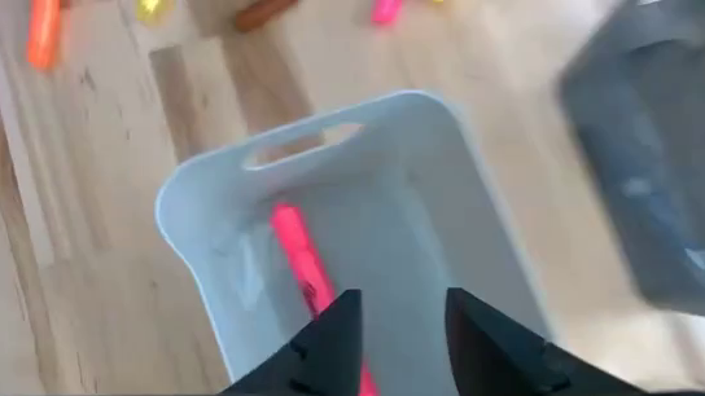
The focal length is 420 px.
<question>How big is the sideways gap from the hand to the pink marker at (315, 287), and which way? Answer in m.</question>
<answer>0.039 to the left</answer>
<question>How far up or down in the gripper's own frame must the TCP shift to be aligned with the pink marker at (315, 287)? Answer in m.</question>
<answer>0.054 down</answer>
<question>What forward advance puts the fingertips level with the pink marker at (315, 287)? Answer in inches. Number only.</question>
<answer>4.4</answer>
